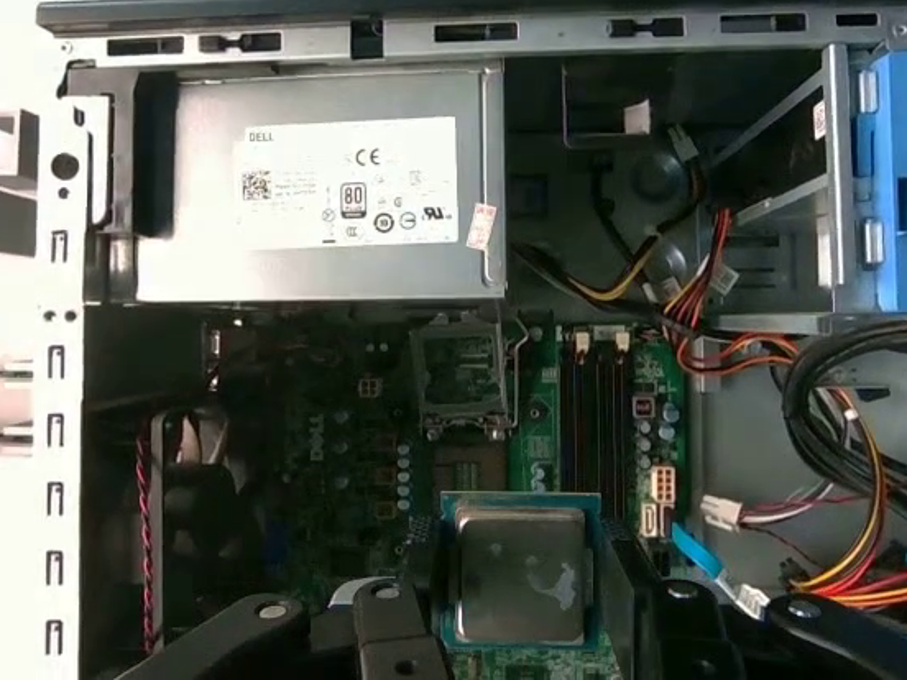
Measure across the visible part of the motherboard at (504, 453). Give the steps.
Real size ≈ 22.5 cm
Edge pixels: (280, 473), (688, 438)
Size in pixels = √((688 - 280)² + (473 - 438)²) = 409 px
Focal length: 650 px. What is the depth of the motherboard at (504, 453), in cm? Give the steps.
Distance from the camera = focal length · real size / size in pixels = 650 · 22.5 / 409 = 35.8 cm
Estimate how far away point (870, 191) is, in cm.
20.9
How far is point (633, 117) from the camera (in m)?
0.22
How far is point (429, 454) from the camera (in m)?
0.36
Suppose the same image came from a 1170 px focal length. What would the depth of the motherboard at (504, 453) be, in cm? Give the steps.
Distance from the camera = focal length · real size / size in pixels = 1170 · 22.5 / 409 = 64.4 cm
